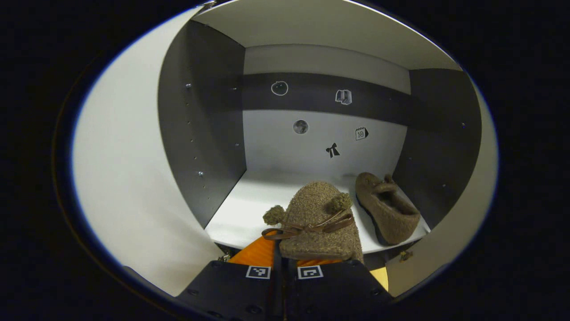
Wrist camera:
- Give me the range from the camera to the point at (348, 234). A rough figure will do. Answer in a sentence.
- It's 10 cm away.
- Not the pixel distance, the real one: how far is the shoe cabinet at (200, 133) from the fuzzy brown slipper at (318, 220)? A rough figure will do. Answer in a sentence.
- They're about 22 cm apart.
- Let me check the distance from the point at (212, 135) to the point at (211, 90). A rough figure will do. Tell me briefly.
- ~10 cm
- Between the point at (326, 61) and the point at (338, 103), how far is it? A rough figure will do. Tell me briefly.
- Best guess: 13 cm.
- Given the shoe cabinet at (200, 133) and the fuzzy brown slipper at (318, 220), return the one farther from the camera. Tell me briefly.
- the shoe cabinet
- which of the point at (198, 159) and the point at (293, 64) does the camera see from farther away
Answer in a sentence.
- The point at (293, 64) is more distant.
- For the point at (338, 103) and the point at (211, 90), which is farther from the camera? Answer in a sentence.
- The point at (338, 103) sits farther back.
